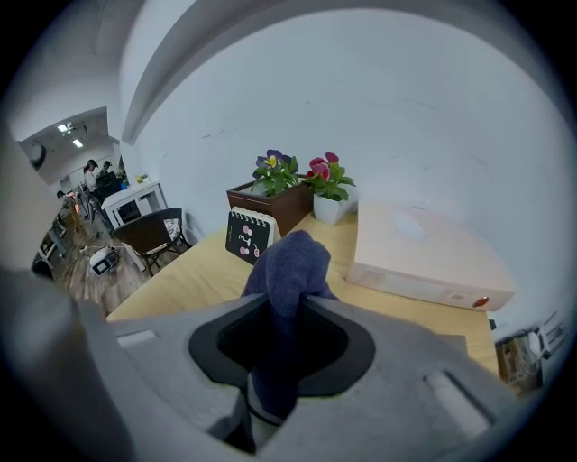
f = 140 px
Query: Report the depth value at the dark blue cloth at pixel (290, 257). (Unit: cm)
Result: 9.6 cm.
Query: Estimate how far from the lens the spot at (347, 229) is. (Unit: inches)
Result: 11.7 in.
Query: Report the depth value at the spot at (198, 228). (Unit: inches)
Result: 36.0 in.
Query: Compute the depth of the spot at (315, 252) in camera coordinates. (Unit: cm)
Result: 10.2 cm.
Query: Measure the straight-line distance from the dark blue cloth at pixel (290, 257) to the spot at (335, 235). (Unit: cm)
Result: 21.2 cm.
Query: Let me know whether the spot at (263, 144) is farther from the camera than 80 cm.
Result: No.
